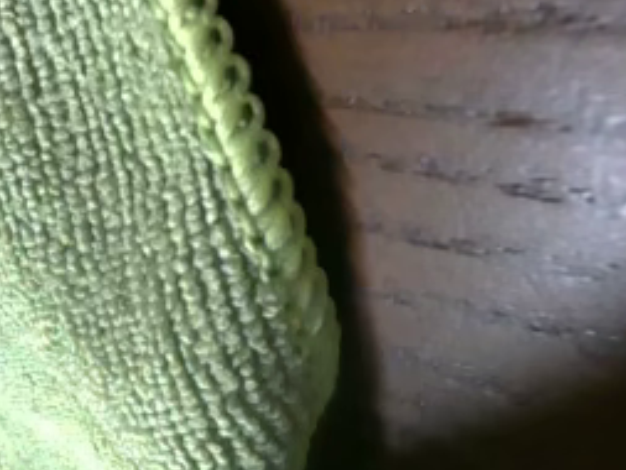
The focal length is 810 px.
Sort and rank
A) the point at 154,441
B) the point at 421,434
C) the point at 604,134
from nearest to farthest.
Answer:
the point at 604,134 < the point at 421,434 < the point at 154,441

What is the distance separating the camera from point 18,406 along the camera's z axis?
14.0 cm

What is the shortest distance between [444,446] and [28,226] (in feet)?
0.198

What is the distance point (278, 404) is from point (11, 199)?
0.156ft

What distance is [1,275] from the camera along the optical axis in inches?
4.50

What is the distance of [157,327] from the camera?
0.278ft

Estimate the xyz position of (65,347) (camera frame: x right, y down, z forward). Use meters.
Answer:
(-0.034, 0.015, 0.106)

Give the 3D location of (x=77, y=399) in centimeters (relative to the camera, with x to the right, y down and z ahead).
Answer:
(-3.4, 2.4, 11.2)

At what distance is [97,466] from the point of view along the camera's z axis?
0.389ft

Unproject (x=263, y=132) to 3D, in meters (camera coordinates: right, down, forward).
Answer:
(-0.004, -0.008, 0.067)

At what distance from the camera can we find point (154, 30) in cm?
6.8

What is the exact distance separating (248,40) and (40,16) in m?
0.027

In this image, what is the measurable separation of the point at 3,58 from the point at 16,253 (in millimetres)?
29

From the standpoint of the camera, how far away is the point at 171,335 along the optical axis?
84 mm

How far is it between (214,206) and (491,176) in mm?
29

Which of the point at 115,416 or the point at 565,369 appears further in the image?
the point at 115,416

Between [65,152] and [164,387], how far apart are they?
28 millimetres

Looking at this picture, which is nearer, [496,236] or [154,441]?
[496,236]

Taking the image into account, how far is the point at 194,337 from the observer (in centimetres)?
8.1

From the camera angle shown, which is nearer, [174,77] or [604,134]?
[604,134]

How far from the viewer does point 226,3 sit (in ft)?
0.214

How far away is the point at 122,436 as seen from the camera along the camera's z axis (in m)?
0.102

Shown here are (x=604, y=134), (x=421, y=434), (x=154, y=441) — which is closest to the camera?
(x=604, y=134)
